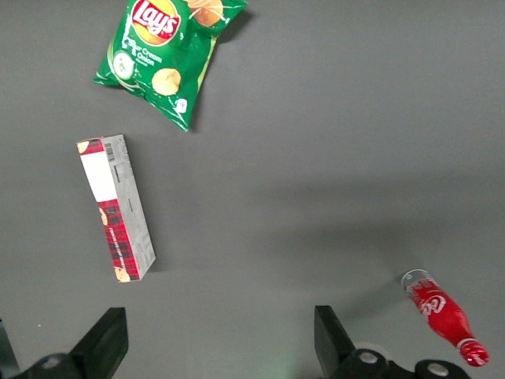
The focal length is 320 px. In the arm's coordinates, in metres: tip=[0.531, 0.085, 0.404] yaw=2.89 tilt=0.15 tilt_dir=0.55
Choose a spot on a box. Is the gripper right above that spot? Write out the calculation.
Box: at (117, 208)
Going straight down, the gripper lands at: (257, 170)
Offset right in the picture ≈ -0.213 m
Offset up in the picture ≈ -0.046 m
Picture right, in the arm's axes = (cos(yaw), sin(yaw)) = (cos(2.89), sin(2.89)) = (-0.969, 0.249)
Picture up, in the arm's axes = (-sin(yaw), cos(yaw)) = (-0.249, -0.969)
Move = offset right × picture right + offset up × picture up = -0.213 × (-0.969, 0.249) + (-0.046) × (-0.249, -0.969) = (0.218, -0.008) m
Goal = tip + move = (0.531, 0.085) + (0.218, -0.008) = (0.749, 0.077) m
Length of the move = √(0.218² + (-0.008)²) = 0.218 m
Lined up (within 0.02 m)? 0.218 ≥ 0.02, so no
